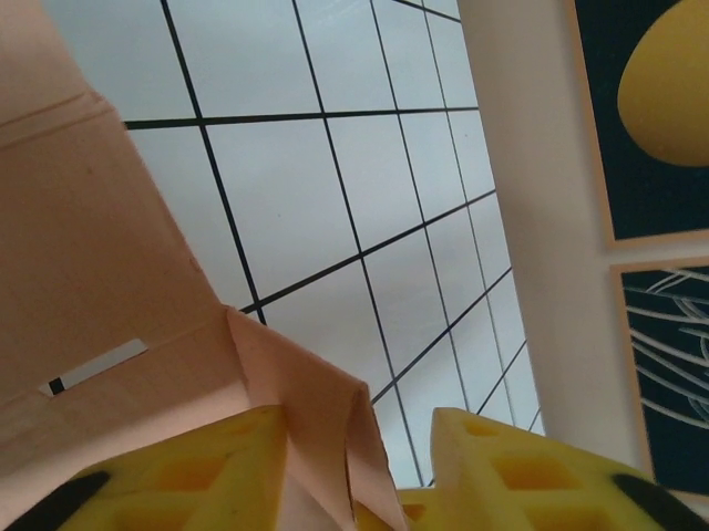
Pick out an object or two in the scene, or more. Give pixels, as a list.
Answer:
- small white label (98, 366)

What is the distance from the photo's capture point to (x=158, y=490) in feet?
0.203

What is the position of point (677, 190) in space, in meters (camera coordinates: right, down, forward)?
(0.367, -0.087, 0.490)

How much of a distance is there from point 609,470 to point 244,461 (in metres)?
0.055

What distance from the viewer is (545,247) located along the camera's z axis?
0.580m

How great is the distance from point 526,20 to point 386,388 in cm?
47.3

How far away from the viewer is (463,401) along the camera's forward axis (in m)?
0.419

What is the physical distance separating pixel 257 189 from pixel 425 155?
0.688 feet

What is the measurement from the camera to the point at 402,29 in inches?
15.62

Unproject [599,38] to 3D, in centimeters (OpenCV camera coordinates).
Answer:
(28.0, -26.1, 49.1)

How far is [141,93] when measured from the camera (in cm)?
20.0

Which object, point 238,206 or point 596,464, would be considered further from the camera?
point 238,206

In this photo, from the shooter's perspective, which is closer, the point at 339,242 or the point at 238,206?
the point at 238,206

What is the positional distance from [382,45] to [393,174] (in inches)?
4.34

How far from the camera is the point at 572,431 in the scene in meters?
0.636

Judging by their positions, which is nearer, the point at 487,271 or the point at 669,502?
the point at 669,502

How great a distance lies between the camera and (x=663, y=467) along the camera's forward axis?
58.2cm

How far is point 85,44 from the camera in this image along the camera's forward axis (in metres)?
0.183
